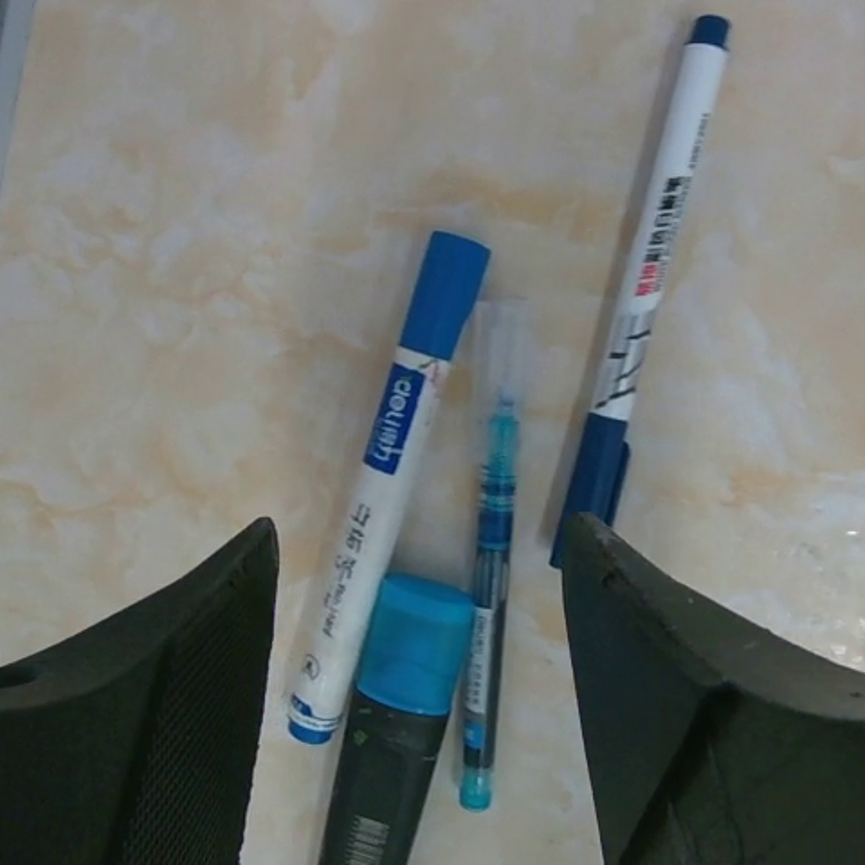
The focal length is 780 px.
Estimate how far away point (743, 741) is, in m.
0.06
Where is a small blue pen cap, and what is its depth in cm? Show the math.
Pixel: (420, 620)
Endpoints: (400, 708), (433, 582)
Size in the image = sqrt((433 - 400)**2 + (708 - 582)**2) = 130 px
Real size ~ 3.4 cm
Distance from the camera = focal length * real size / size in the image = 780 * 3.4 / 130 = 20.4 cm
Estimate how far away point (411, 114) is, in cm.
20.7
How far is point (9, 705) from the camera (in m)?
0.06
